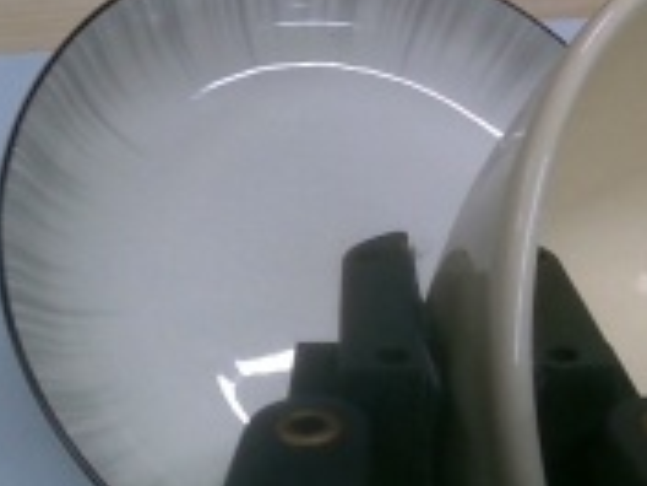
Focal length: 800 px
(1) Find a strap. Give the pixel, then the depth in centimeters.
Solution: not in view
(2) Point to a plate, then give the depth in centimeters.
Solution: (233, 156), 22 cm
